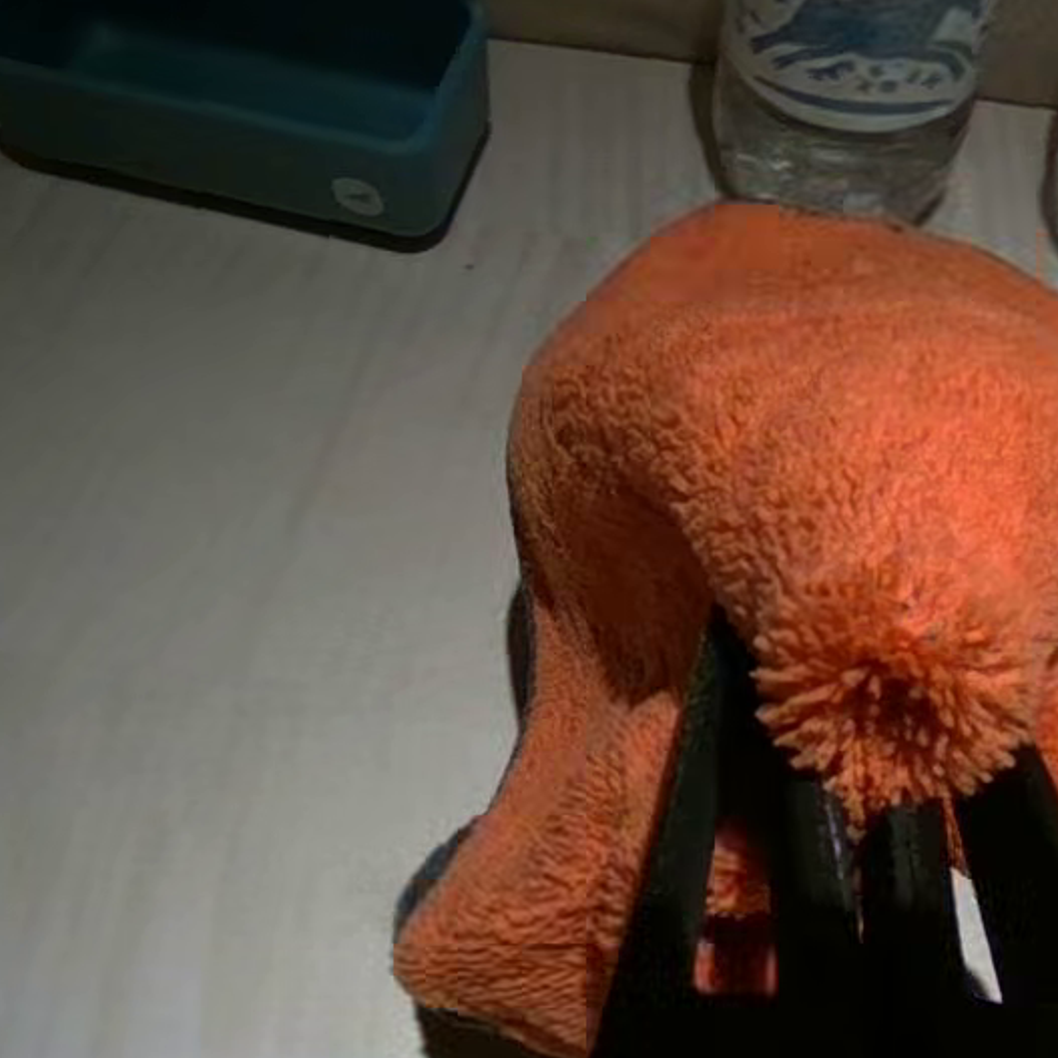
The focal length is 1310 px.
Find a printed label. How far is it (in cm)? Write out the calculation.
Pixel: (862, 9)
Endpoints: (725, 24), (986, 24)
Size in pixels = 986 - 725 = 261 px
True size ~ 5.7 cm
Depth = focal length * true size / size in pixels = 1310 * 5.7 / 261 = 28.6 cm
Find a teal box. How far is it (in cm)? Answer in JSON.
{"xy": [237, 59], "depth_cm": 33.3}
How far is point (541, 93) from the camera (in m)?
0.350
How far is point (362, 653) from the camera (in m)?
0.275
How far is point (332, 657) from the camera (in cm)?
27.4
